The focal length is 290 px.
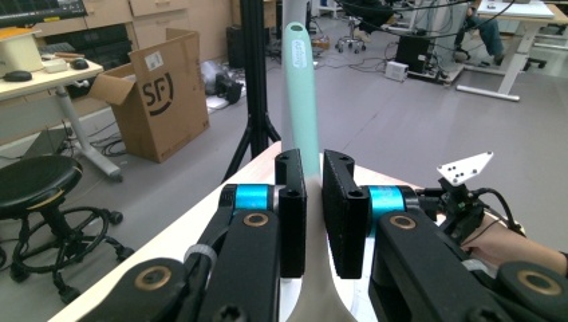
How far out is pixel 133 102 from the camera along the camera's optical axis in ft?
5.113

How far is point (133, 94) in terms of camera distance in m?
1.523

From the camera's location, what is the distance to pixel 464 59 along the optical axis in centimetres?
342.8

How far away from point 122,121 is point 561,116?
131.15 inches

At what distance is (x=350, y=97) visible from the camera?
267.0 cm

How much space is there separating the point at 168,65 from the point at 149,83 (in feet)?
0.533

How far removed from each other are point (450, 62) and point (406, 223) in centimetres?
380.6

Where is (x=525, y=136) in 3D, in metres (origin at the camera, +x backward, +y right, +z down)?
(-2.105, 1.782, -0.176)

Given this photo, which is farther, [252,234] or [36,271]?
[36,271]

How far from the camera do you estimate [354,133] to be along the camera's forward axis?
2.123 meters

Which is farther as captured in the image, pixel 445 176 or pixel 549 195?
pixel 549 195

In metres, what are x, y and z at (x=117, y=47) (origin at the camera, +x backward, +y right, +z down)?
(-2.275, -1.307, -0.889)

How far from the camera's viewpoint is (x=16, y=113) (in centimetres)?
147.9

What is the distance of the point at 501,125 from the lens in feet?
7.368

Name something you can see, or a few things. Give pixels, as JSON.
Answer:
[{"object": "spatula", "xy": [300, 101]}]

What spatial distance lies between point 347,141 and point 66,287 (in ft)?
5.554

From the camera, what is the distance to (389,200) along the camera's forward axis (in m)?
0.081

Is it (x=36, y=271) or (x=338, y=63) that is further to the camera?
(x=338, y=63)
